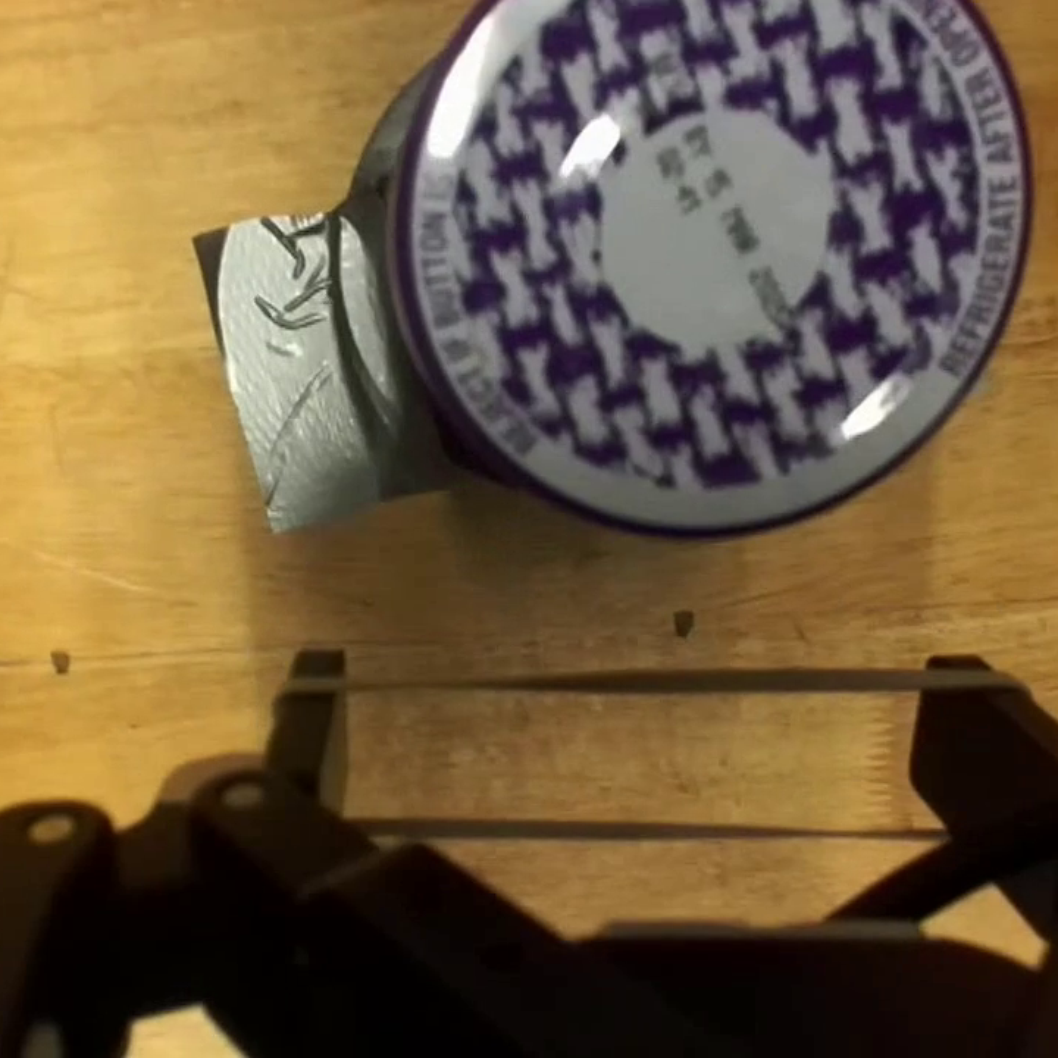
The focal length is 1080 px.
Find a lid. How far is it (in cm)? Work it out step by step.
Position in the image: (710, 196)
Opposite edges: (394, 267), (1021, 267)
Apparent size = 1021 - 394 = 627 px
Physical size ≈ 6.2 cm
Depth = focal length × physical size / apparent size = 1080 × 6.2 / 627 = 10.7 cm
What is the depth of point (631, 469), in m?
0.109
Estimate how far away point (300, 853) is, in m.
0.105
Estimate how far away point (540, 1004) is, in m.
0.078
